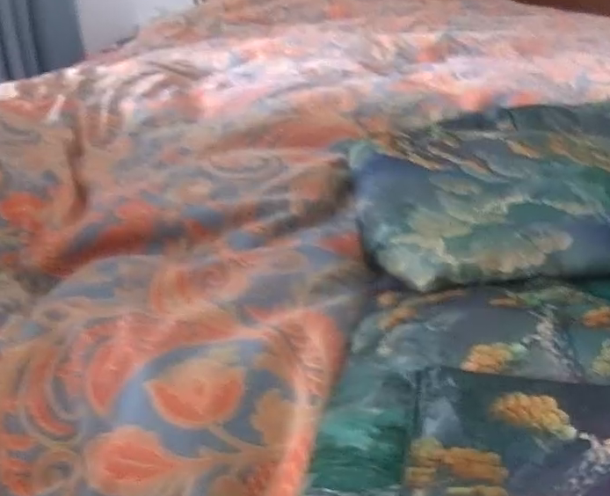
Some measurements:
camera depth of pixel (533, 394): 17.0cm
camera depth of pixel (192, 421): 22.0cm
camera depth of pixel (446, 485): 14.5cm
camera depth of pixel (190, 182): 41.6cm
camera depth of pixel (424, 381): 18.8cm
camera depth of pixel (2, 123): 47.8cm
